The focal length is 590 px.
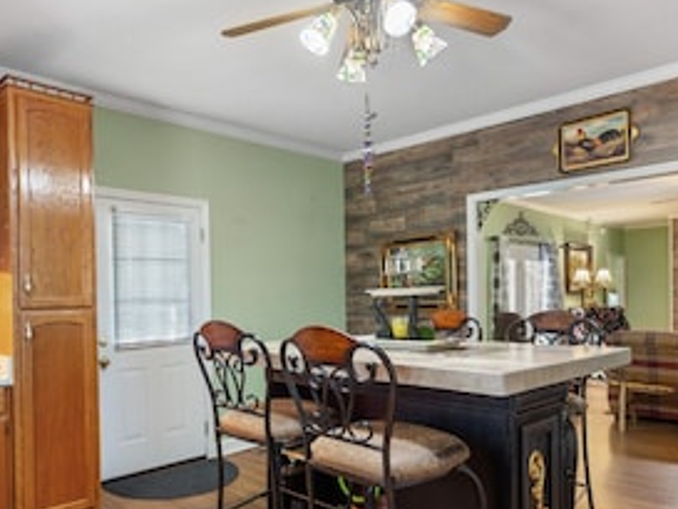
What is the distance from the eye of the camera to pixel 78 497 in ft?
9.85

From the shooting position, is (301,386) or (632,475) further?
(632,475)

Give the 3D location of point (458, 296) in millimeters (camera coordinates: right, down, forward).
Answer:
(935, 375, 4893)

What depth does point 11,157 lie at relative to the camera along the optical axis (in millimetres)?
2917

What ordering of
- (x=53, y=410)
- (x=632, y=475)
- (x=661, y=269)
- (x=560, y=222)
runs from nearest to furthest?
(x=53, y=410)
(x=632, y=475)
(x=560, y=222)
(x=661, y=269)

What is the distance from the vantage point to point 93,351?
318 cm

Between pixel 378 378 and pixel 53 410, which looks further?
pixel 53 410

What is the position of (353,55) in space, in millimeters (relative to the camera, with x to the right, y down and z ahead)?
(39, -786, 2468)

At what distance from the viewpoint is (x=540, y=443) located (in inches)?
82.0

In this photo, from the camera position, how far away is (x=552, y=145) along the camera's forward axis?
4.39 m

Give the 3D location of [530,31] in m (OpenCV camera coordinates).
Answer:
(0.97, -1.15, 3.31)

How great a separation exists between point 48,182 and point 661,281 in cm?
1007

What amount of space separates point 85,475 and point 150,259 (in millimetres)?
1628

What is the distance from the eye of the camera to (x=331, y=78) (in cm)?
384

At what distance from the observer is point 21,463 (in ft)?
9.13

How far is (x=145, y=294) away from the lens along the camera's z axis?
4.11 m

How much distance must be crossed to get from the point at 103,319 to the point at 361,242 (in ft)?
8.36

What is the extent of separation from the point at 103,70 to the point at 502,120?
9.42ft

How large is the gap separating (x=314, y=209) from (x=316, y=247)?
13.4 inches

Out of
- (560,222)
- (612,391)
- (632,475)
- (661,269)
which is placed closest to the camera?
(632,475)

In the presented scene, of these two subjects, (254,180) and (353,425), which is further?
(254,180)

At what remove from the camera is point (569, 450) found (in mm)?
2244

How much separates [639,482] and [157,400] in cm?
330
